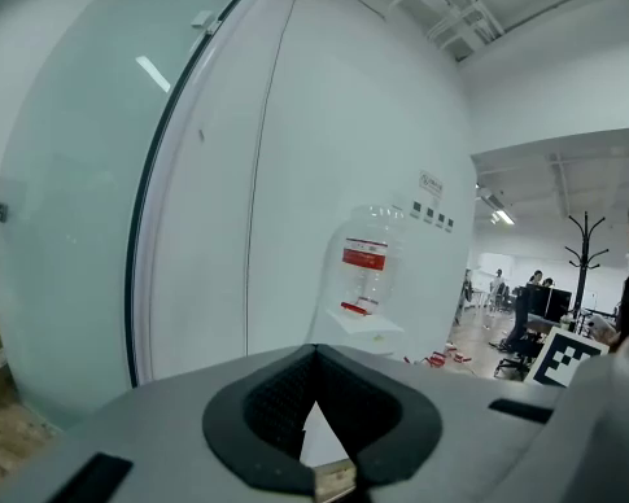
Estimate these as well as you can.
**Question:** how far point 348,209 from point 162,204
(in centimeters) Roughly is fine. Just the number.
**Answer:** 74

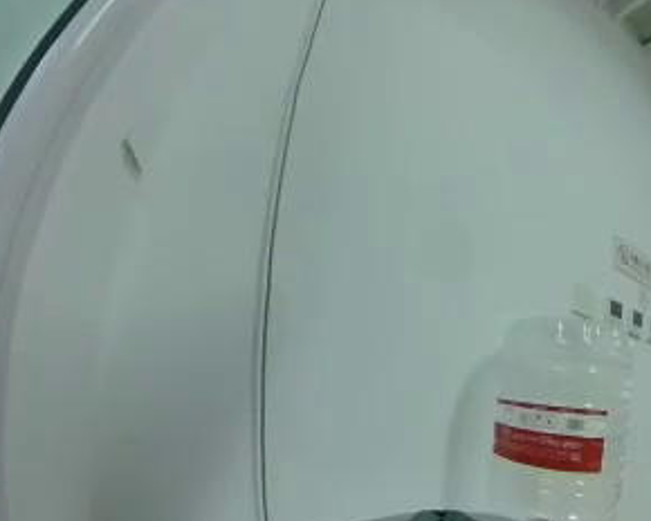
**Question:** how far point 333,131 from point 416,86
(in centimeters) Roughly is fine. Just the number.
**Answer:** 25

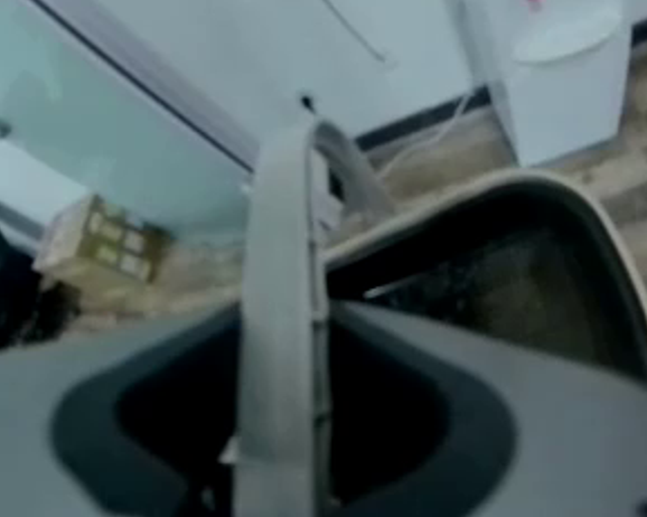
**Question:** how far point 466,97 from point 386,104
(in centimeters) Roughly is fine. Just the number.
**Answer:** 26

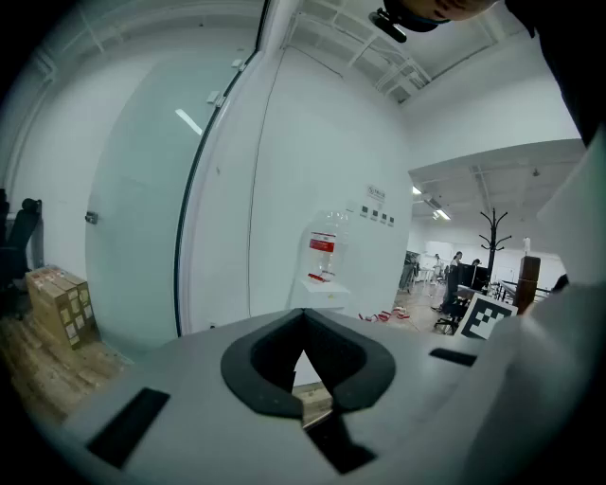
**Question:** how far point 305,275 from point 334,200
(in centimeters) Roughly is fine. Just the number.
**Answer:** 61

